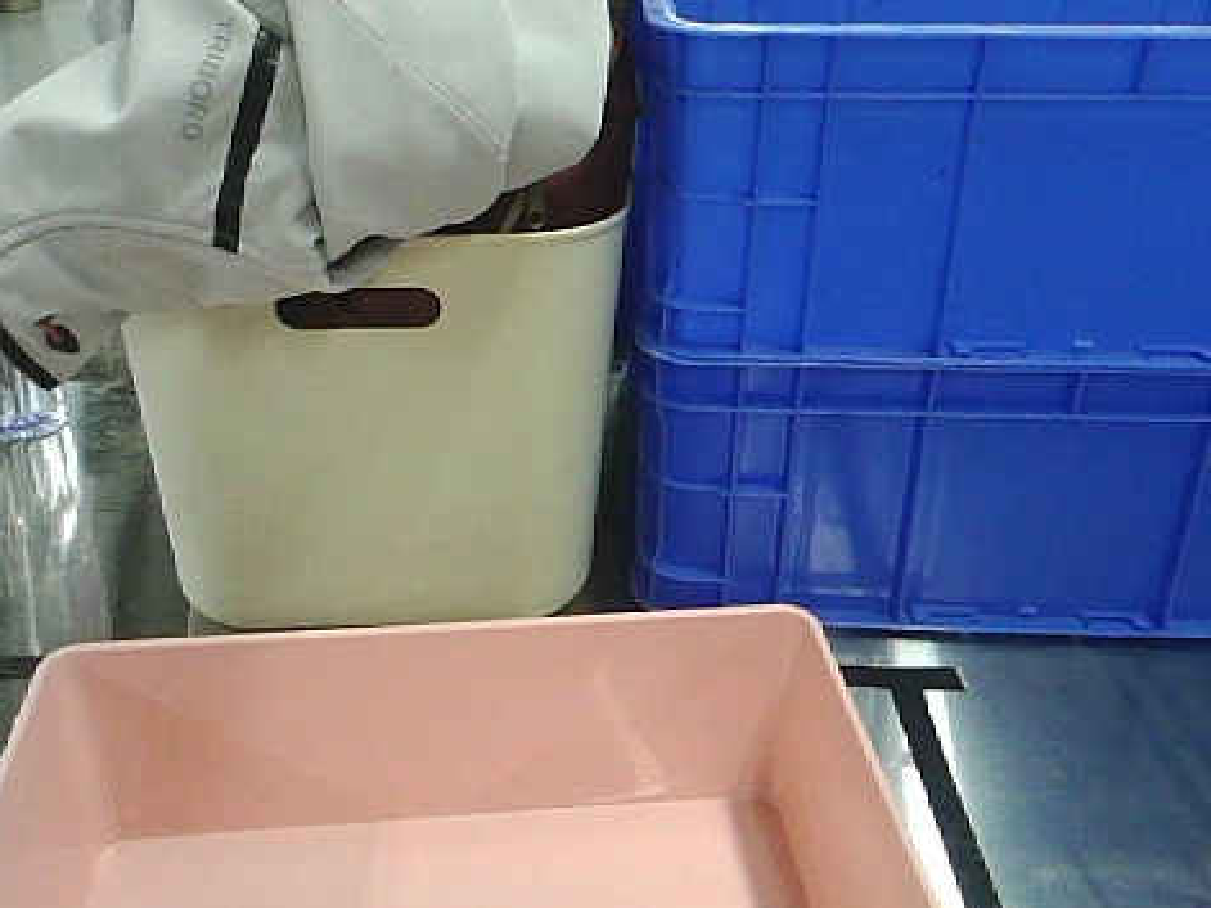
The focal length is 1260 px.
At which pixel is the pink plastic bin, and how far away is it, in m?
(695, 798), 0.574 m
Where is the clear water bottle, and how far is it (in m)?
(16, 405), 0.865 m
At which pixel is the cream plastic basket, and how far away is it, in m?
(420, 435), 0.626 m
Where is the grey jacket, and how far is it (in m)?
(330, 24), 0.459 m
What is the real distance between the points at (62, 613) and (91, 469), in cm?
15.5
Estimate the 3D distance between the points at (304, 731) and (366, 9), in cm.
30.0
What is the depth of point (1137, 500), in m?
0.65
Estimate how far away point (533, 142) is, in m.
0.51
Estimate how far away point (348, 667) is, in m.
0.53
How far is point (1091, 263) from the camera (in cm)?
59.9
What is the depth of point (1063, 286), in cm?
60.3
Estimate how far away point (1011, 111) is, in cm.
56.7
